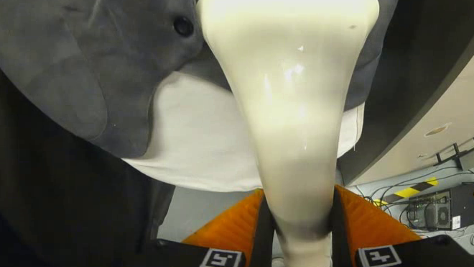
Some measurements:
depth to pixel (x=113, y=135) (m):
0.28
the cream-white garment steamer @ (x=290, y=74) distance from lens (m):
0.11
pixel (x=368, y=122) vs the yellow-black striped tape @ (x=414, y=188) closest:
pixel (x=368, y=122)
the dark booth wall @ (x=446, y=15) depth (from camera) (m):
0.10
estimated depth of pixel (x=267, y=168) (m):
0.13
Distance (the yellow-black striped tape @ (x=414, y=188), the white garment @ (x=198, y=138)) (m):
1.19
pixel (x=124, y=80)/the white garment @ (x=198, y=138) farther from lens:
white garment @ (x=198, y=138)
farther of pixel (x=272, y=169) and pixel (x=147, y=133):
pixel (x=147, y=133)
